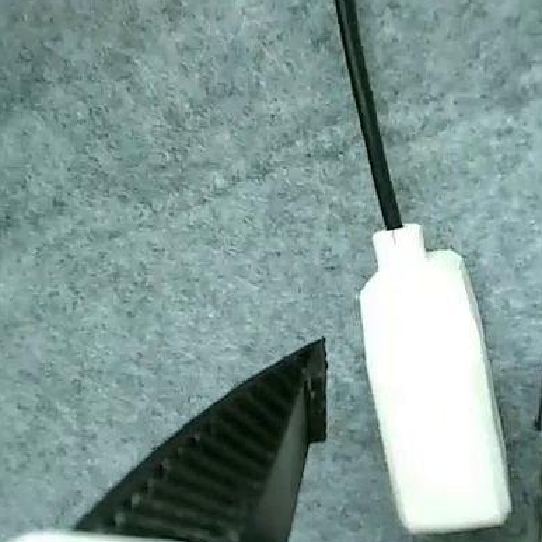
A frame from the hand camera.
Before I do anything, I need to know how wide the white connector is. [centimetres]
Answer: 2.3 centimeters
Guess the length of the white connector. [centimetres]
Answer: 5.9 centimeters
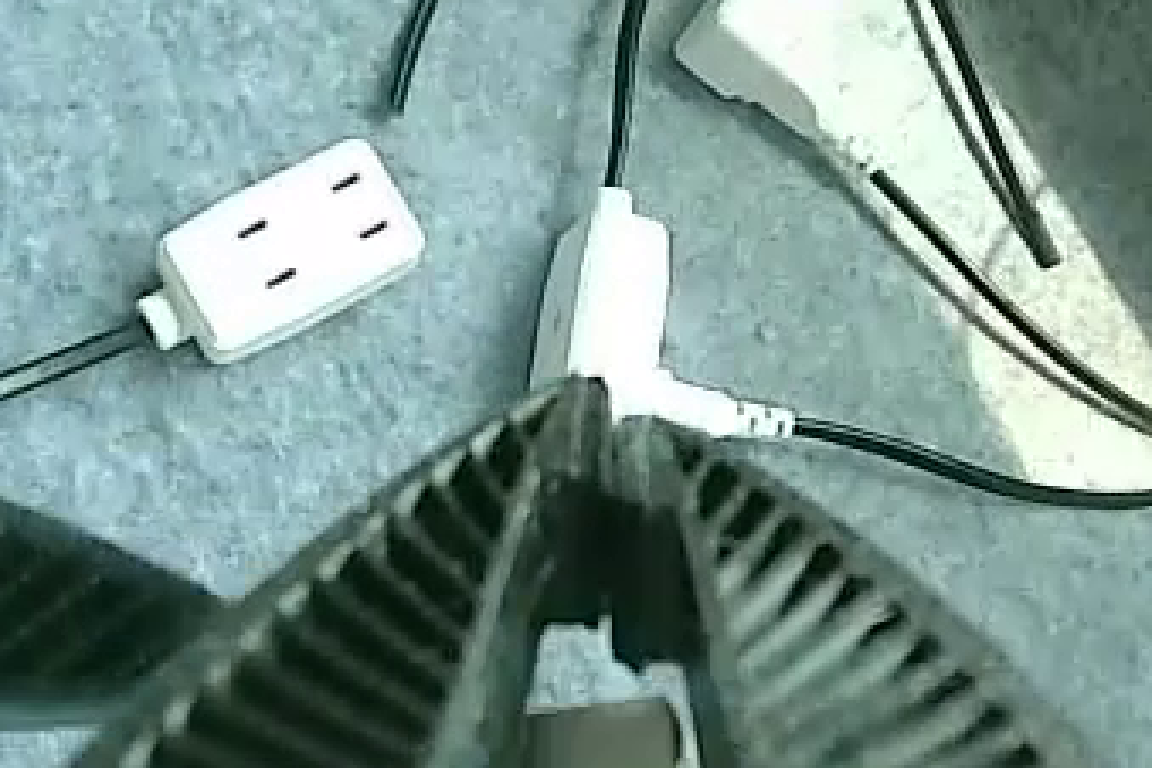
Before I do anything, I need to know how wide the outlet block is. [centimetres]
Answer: 2.9 centimeters
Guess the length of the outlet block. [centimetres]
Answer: 4.9 centimeters
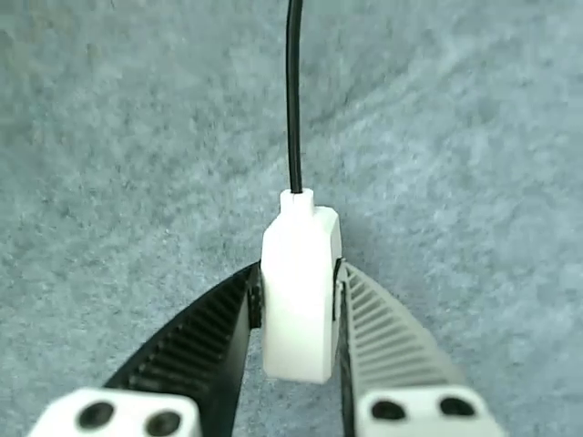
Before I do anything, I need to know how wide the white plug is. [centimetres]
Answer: 2.2 centimeters
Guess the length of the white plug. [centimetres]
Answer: 6.1 centimeters
